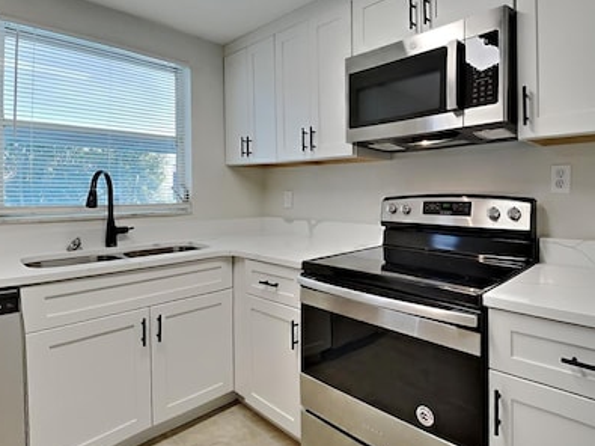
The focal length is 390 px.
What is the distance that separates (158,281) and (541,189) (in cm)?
177

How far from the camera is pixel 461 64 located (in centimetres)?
133

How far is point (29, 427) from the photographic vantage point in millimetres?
1691

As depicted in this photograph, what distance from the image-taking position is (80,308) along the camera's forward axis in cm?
178

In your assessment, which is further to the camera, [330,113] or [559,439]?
[330,113]

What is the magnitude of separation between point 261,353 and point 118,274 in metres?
0.75

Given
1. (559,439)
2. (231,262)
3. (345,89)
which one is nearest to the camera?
(559,439)

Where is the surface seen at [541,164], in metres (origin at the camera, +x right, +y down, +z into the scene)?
(1.02, -0.24, 1.46)

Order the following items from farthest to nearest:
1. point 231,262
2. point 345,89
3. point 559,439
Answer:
1. point 231,262
2. point 345,89
3. point 559,439

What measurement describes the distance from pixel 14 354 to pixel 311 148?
1.49 metres

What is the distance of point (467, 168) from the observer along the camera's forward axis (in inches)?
67.5

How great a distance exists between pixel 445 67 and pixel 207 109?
1861mm

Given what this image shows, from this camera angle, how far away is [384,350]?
132 cm

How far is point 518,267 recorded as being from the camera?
4.41 feet

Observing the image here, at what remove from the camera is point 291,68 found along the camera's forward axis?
2.24 meters

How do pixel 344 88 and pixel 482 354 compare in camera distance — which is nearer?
pixel 482 354

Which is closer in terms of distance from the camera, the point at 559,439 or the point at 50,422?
the point at 559,439

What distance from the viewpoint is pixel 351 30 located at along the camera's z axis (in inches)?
72.4

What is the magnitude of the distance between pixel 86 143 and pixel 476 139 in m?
2.12

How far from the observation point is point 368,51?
5.56 feet

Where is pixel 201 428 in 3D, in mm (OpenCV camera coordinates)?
(-462, 1041, 2134)

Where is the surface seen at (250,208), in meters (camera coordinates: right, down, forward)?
(-0.32, -0.11, 3.01)

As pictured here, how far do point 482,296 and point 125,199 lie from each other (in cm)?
218
